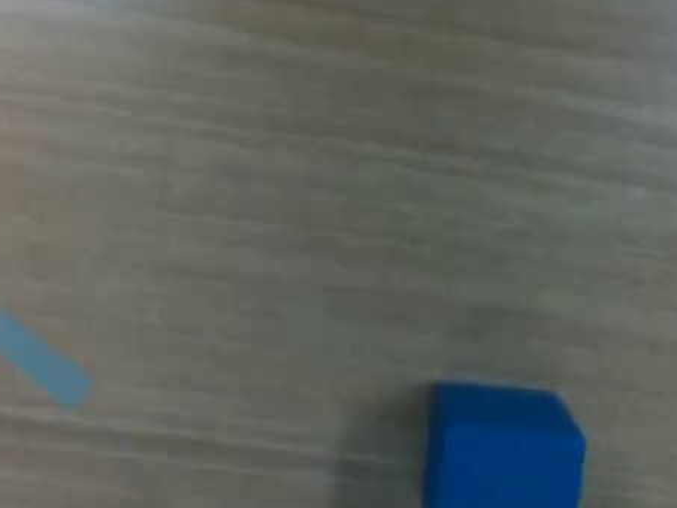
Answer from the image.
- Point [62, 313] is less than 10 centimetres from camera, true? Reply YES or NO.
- NO
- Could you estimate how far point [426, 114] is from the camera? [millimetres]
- 176 millimetres from the camera.
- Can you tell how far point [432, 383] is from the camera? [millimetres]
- Close to 184 millimetres.
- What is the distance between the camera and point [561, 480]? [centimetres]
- Somewhere near 15.9 centimetres.
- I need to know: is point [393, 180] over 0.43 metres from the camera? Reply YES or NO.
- NO
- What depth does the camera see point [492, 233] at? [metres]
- It's roughly 0.179 metres from the lens.
